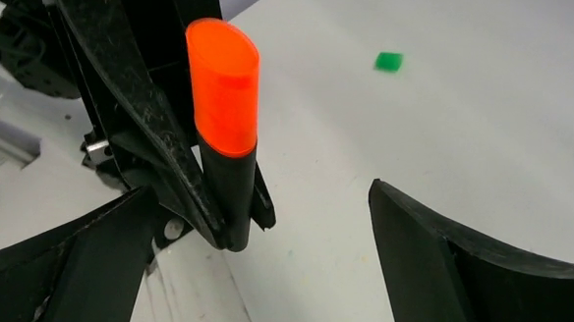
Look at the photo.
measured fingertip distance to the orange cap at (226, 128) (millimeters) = 39
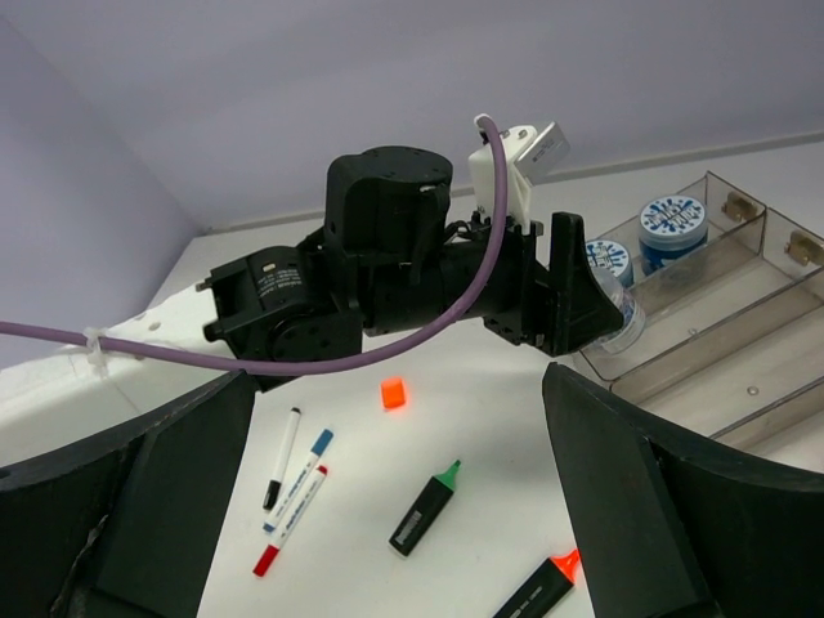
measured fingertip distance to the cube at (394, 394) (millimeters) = 434
